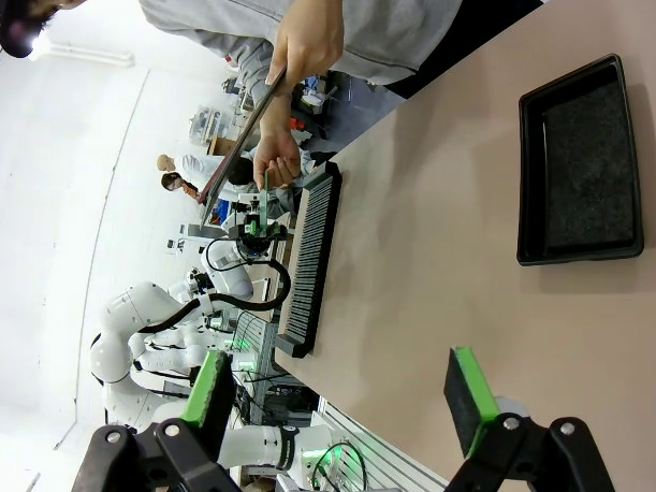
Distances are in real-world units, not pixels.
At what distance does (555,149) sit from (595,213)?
9.0 centimetres

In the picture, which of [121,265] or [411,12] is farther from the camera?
[121,265]

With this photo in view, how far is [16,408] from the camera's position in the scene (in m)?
3.832

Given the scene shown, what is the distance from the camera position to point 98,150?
4.764 meters

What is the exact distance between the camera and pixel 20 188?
4.156 metres

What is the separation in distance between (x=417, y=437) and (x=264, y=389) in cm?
171.2

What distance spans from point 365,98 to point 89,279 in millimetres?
4231

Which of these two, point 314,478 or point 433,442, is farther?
point 314,478

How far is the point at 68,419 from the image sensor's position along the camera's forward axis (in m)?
4.206

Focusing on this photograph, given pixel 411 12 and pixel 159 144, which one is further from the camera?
pixel 159 144

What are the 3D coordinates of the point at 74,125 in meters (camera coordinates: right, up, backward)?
(-3.701, 1.777, -4.596)

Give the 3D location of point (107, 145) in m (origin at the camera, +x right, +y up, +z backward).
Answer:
(-3.191, 1.464, -4.842)

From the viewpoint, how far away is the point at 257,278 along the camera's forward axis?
241.2 cm

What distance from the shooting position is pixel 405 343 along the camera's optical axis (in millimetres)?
547

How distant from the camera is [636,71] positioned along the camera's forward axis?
0.252 metres

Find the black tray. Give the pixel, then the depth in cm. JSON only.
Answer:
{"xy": [525, 177], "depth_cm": 35.3}

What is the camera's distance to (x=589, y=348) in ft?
0.884

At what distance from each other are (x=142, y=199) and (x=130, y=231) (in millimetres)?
487
